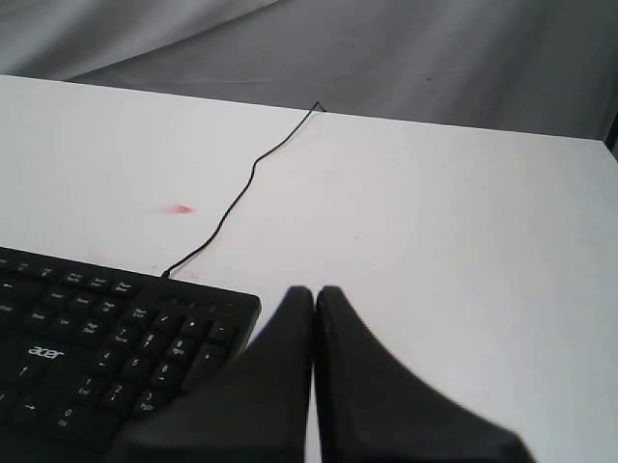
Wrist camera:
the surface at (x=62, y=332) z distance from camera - 11.7 in.
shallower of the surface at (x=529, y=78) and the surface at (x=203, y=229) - The surface at (x=203, y=229).
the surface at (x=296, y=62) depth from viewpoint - 46.4 in.
